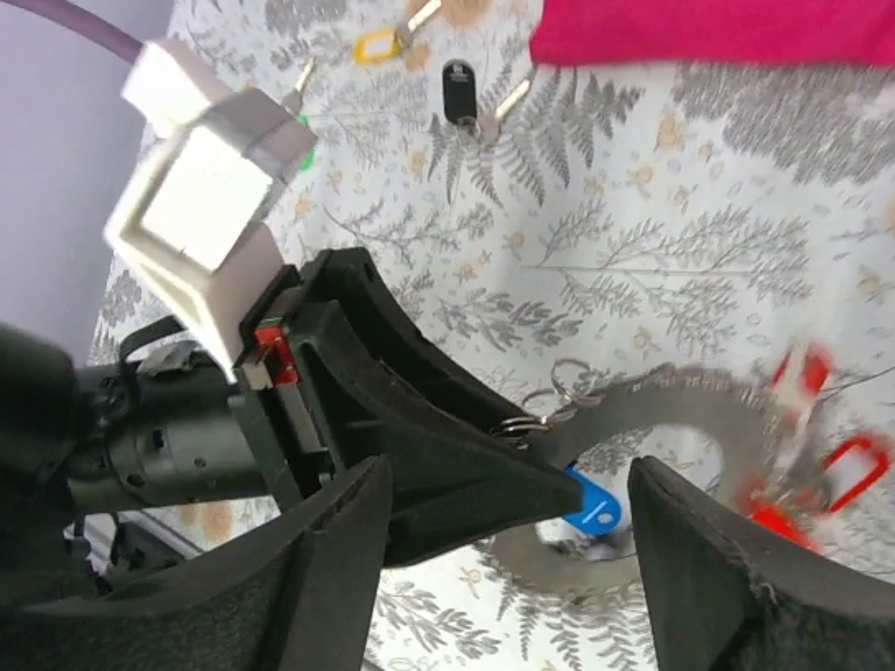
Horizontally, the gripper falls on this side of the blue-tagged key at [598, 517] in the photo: left
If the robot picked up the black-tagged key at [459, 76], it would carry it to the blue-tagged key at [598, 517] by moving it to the right in the frame.
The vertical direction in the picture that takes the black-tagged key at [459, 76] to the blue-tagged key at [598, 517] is down.
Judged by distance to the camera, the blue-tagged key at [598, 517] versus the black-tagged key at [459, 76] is closer.
